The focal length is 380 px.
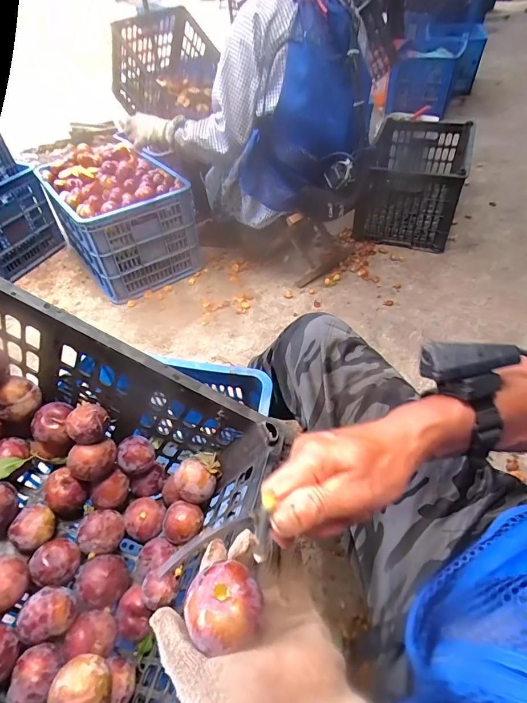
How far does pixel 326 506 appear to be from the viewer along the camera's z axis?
26.3 cm

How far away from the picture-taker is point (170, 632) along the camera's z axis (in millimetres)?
278

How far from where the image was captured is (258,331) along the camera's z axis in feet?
3.88

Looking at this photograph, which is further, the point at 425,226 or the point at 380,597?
the point at 425,226

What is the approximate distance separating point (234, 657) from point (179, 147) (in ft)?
3.79

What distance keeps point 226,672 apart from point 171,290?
4.089ft

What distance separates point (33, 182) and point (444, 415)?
5.327 ft

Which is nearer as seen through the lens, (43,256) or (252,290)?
(252,290)

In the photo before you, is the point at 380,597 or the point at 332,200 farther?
the point at 332,200

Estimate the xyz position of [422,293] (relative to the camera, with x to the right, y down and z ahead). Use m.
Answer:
(0.531, -0.195, 1.278)

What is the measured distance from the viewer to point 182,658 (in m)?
0.26

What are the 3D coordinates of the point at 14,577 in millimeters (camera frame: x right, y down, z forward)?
(-300, 271, 460)

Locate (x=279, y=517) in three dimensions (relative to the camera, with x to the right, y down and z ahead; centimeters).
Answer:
(1.1, 11.3, 26.1)

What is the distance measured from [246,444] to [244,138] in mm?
829

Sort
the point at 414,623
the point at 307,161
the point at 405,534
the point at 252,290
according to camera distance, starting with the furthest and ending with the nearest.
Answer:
the point at 252,290, the point at 307,161, the point at 405,534, the point at 414,623

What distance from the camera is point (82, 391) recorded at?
0.54m

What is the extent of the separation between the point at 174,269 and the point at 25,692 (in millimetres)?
1181

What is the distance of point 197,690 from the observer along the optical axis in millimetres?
247

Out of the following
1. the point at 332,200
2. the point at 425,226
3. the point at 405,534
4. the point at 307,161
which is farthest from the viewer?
the point at 425,226

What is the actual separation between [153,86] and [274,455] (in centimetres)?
147.4

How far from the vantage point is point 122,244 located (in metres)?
1.20

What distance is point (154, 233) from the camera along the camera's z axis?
4.133 feet

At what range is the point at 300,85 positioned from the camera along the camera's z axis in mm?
929
